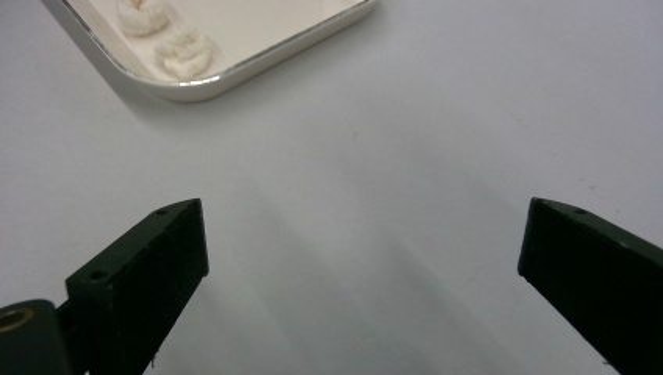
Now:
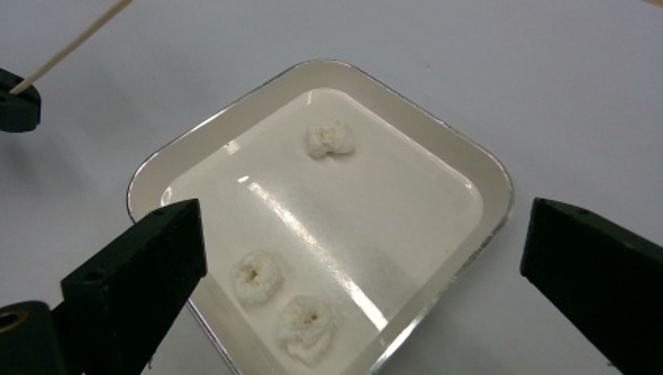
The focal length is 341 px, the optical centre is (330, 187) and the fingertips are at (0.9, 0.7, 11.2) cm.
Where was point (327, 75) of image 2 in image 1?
out of view
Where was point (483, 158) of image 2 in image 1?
out of view
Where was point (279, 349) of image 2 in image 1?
[156, 67]
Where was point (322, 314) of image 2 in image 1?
[201, 41]
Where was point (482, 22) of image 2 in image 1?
out of view
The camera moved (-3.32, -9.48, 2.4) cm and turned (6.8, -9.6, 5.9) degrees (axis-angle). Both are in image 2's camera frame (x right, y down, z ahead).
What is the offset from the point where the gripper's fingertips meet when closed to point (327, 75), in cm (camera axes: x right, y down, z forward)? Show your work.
Match in image 1: out of view, so can't triangulate
Estimated depth: about 21.8 cm
Right of the camera = (x - centre x) * depth / focal length = (327 - 330) * 21.8 / 341 = -0.2 cm
Down from the camera = (y - centre y) * depth / focal length = (75 - 187) * 21.8 / 341 = -7.2 cm
From the fingertips = (right, down, depth) - fingertips = (-0.2, -7.2, 21.8) - (0.9, 0.7, 11.2) = (-1.1, -7.9, 10.6) cm
Between the fingers? no
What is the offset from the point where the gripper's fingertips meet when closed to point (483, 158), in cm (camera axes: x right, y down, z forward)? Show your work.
Match in image 1: out of view, so can't triangulate
Estimated depth: about 17.0 cm
Right of the camera = (x - centre x) * depth / focal length = (483 - 330) * 17.0 / 341 = 7.6 cm
Down from the camera = (y - centre y) * depth / focal length = (158 - 187) * 17.0 / 341 = -1.4 cm
From the fingertips = (right, down, depth) - fingertips = (7.6, -1.4, 17.0) - (0.9, 0.7, 11.2) = (6.7, -2.1, 5.8) cm
Between the fingers? no
